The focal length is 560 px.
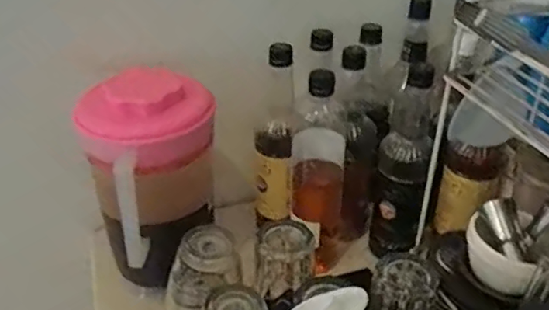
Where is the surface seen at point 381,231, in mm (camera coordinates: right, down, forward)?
(147, 106, 775)

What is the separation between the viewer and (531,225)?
577 mm

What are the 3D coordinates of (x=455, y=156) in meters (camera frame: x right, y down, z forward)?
(0.226, 0.002, 0.702)

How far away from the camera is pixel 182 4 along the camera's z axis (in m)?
0.720

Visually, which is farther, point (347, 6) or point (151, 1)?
point (347, 6)

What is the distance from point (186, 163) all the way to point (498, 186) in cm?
38.9

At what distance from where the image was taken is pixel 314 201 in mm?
717

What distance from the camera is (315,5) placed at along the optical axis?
0.938 metres

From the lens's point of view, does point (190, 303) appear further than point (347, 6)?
No

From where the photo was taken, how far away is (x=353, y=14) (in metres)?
1.005

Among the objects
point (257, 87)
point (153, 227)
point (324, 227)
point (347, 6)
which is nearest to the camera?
point (153, 227)

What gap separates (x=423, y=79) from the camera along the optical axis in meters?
0.663

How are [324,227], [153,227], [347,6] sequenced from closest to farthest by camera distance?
[153,227], [324,227], [347,6]

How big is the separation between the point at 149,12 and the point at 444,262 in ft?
1.490

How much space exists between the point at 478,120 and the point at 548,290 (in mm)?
185

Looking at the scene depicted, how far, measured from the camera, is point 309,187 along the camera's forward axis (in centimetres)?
71.6

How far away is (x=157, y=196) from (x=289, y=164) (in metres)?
0.191

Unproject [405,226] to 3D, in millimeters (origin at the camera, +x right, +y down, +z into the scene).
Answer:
(177, 97, 764)

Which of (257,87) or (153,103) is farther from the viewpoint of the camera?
(257,87)

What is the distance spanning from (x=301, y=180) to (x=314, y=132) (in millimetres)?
66

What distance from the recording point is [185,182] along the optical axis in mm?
620

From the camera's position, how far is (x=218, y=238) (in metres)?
0.589

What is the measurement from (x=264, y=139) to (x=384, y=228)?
0.670ft
